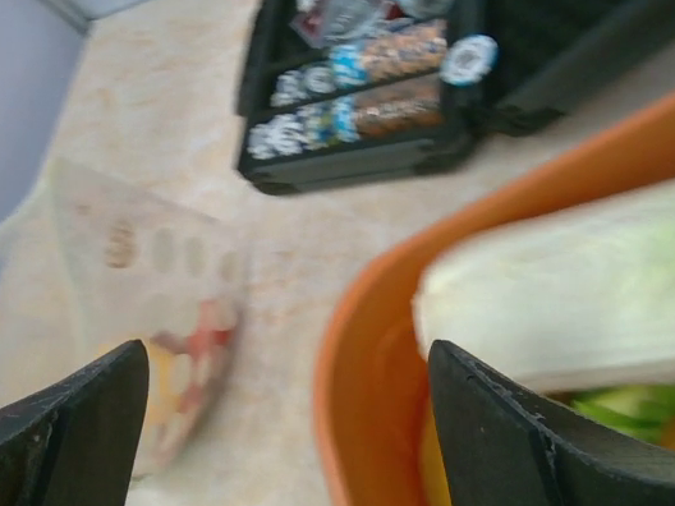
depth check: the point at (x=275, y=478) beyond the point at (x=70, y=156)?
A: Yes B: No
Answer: B
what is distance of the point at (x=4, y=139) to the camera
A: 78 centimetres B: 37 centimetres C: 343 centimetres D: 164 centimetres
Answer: A
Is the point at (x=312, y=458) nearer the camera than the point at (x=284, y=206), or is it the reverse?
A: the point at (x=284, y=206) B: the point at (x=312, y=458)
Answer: B
